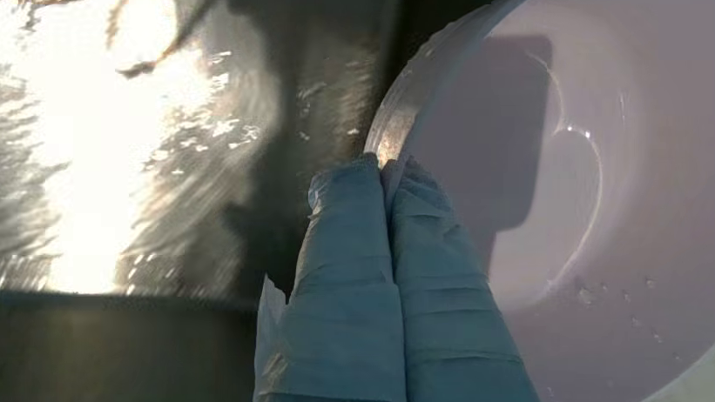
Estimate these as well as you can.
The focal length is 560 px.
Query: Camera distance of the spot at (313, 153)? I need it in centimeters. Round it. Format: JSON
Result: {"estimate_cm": 44}
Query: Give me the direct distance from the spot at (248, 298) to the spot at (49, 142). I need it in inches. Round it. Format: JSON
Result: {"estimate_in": 7}
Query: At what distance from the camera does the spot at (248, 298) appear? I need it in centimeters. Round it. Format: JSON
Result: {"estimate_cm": 45}
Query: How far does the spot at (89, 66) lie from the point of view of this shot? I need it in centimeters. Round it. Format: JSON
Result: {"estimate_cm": 37}
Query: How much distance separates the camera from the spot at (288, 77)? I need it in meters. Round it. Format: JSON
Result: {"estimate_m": 0.41}
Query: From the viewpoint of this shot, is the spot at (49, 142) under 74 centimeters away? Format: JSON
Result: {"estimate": true}
